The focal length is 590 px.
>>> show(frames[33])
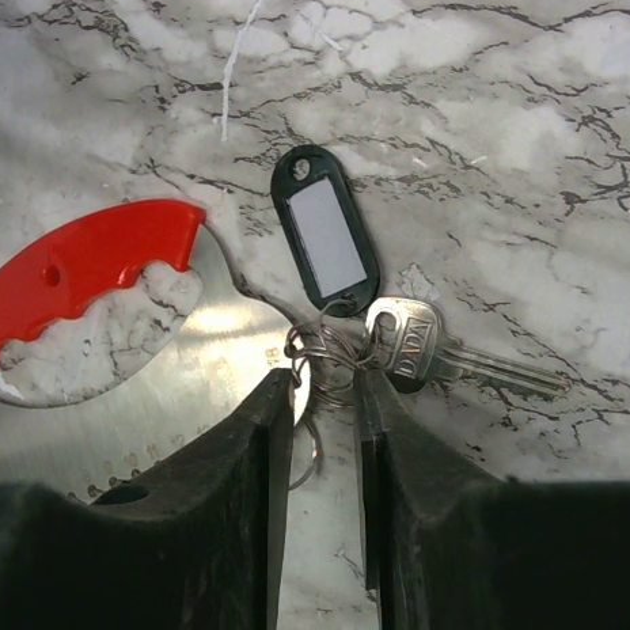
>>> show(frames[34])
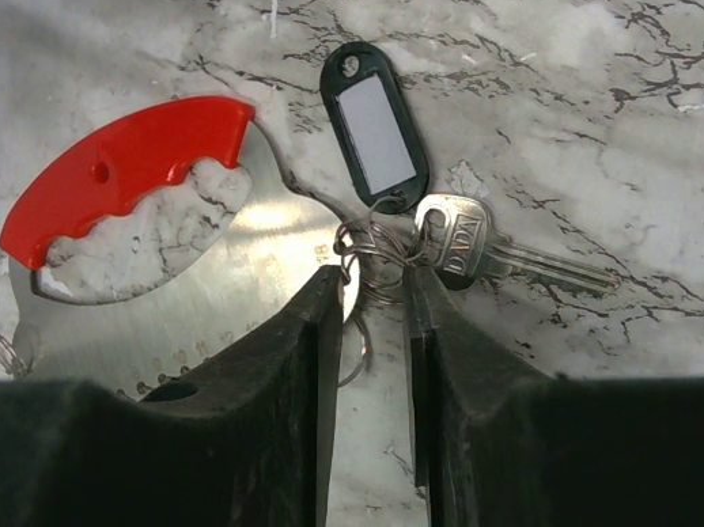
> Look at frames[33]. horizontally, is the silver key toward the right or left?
right
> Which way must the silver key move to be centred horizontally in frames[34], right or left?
left
